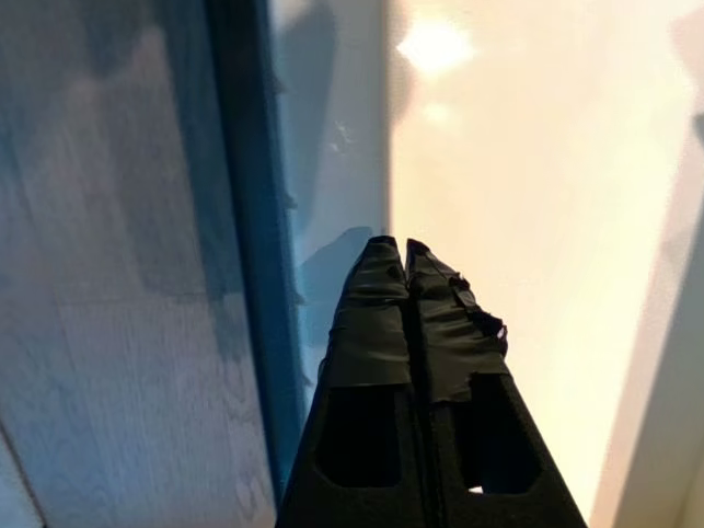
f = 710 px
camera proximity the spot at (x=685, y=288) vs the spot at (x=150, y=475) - the spot at (x=685, y=288)
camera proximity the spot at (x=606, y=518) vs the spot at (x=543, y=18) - the spot at (x=543, y=18)
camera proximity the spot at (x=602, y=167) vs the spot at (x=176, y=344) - the spot at (x=602, y=167)
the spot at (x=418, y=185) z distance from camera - 225 mm
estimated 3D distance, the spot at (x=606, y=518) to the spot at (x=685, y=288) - 145 mm
